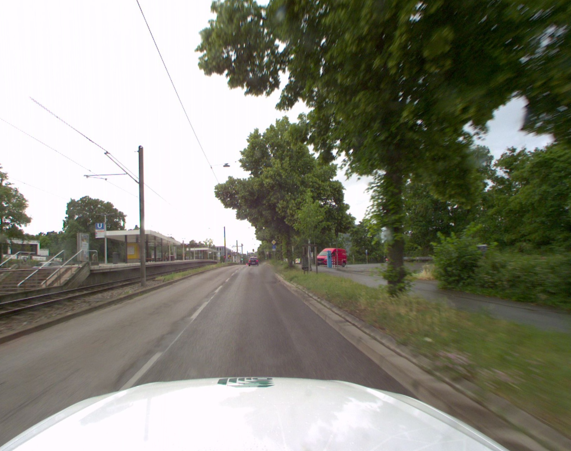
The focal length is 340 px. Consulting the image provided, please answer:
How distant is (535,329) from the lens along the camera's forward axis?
577 cm

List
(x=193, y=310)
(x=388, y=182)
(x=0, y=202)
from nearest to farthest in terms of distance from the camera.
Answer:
(x=388, y=182), (x=193, y=310), (x=0, y=202)

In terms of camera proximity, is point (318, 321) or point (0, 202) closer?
point (318, 321)

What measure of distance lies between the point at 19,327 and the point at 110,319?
77.5 inches

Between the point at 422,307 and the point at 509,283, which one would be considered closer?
the point at 422,307

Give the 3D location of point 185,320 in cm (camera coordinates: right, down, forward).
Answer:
(-242, 223, 759)

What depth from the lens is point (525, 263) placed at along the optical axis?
10.4m

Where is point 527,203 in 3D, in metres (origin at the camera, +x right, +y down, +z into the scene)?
(17.80, -1.53, 28.16)

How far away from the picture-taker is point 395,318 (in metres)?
6.26

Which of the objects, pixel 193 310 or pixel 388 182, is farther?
pixel 193 310

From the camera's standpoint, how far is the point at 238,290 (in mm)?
14448

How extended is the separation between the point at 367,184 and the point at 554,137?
139 inches

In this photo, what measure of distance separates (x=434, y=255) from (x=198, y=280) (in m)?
13.3

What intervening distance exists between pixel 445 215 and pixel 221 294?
3605cm

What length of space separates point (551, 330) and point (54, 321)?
9553 millimetres

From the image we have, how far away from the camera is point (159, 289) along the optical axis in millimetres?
14903

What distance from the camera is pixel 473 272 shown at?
1293 centimetres

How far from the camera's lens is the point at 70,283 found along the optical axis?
50.4 ft

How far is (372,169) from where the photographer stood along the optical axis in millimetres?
9891

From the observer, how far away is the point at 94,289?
15.2m

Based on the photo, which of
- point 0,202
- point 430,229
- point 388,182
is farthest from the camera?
point 430,229

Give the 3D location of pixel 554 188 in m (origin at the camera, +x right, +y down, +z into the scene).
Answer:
(17.81, -2.31, 25.58)

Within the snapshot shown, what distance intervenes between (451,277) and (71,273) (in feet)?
56.8
